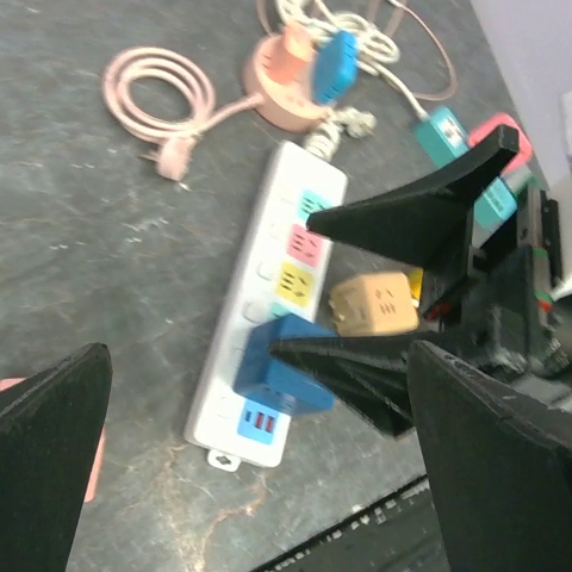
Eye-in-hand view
### With y measured upward from the image's bottom edge, is the y of the blue cube socket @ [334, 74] greater than the y of the white power strip?
(a) no
(b) yes
(b)

### Which side of the white power strip would I tap, left or right as seen in the image, to move it farther from the blue cube socket?
(a) left
(b) right
(b)

### Suppose a detector swapped the horizontal pixel positions of the white power strip and the blue cube socket, with x growing rightward. Would the x-value it gives the white power strip be too large or too small?
(a) too small
(b) too large
(b)

